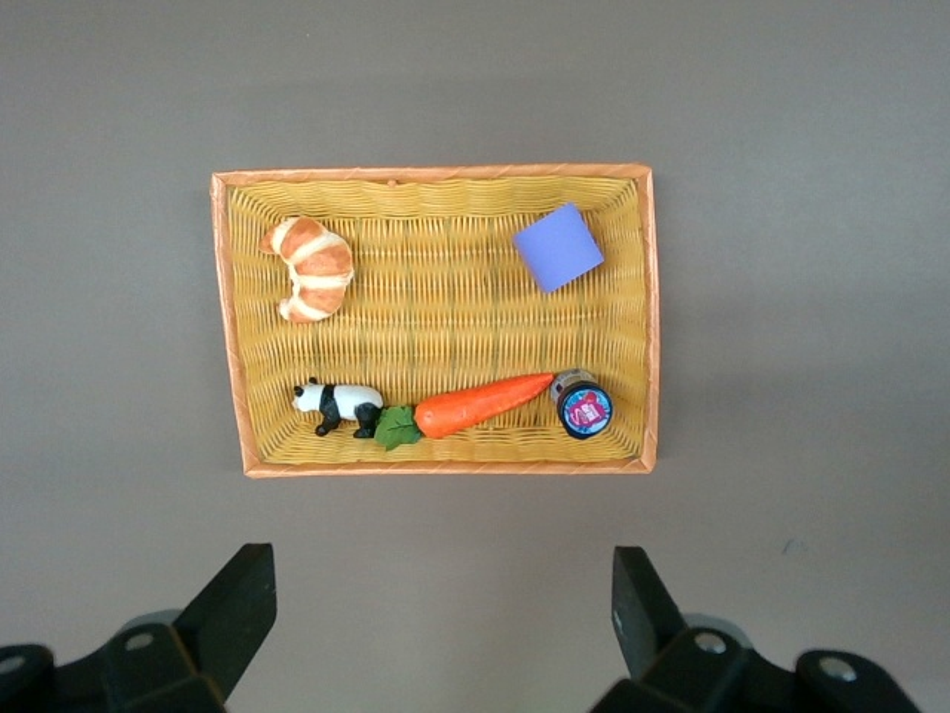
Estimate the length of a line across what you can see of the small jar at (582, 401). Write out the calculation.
Physical size: about 4.4 cm
Endpoints: (559, 413), (604, 391)
Apparent size = sqrt((604 - 559)^2 + (413 - 391)^2) = 50 px
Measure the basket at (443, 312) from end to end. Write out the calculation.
Physical size: about 39.7 cm
Endpoints: (224, 322), (658, 318)
Apparent size = sqrt((658 - 224)^2 + (322 - 318)^2) = 434 px
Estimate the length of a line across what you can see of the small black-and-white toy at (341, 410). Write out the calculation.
Physical size: about 8.5 cm
Endpoints: (294, 403), (378, 417)
Apparent size = sqrt((378 - 294)^2 + (417 - 403)^2) = 85 px
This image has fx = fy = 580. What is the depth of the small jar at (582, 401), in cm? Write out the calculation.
Depth = focal length * physical size / apparent size = 580 * 4.4 / 50 = 51.0 cm
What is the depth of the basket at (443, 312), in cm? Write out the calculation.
Depth = focal length * physical size / apparent size = 580 * 39.7 / 434 = 53.1 cm
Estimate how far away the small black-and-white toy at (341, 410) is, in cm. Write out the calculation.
Depth = focal length * physical size / apparent size = 580 * 8.5 / 85 = 58.0 cm
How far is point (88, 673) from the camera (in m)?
0.102
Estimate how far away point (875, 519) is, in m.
0.614
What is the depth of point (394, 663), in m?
0.640
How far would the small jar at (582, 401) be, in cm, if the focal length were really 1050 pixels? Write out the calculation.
Depth = focal length * physical size / apparent size = 1050 * 4.4 / 50 = 92.4 cm
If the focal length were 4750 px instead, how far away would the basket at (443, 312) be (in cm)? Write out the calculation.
Depth = focal length * physical size / apparent size = 4750 * 39.7 / 434 = 434.5 cm
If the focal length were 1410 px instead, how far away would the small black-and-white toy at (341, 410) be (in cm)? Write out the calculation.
Depth = focal length * physical size / apparent size = 1410 * 8.5 / 85 = 141.0 cm
